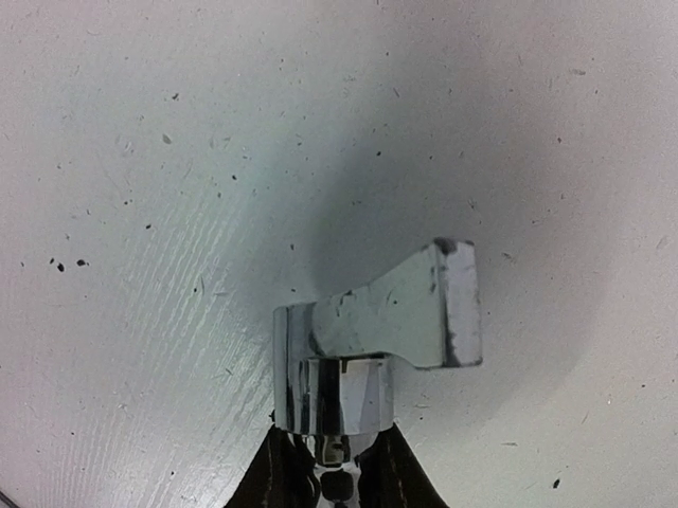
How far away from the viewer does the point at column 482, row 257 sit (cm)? 9.9 cm.
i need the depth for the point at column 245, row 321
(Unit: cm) 10.7 cm.
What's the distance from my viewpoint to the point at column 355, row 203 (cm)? 9.8 cm.
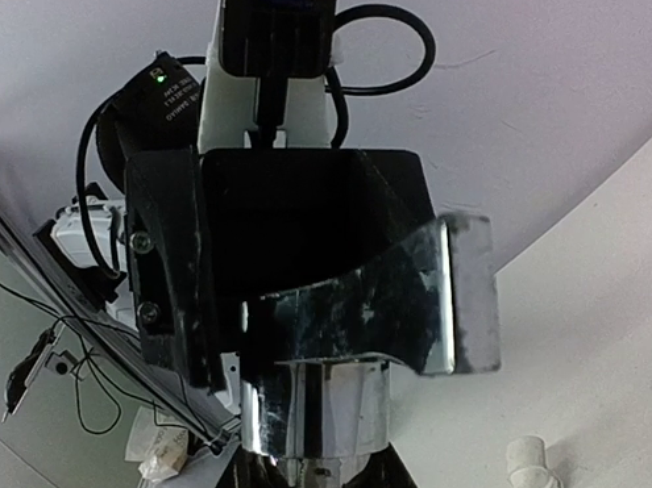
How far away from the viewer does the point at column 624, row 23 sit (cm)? 51.9 cm.
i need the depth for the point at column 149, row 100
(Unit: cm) 20.0 cm.
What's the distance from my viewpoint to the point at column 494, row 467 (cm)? 38.2 cm.
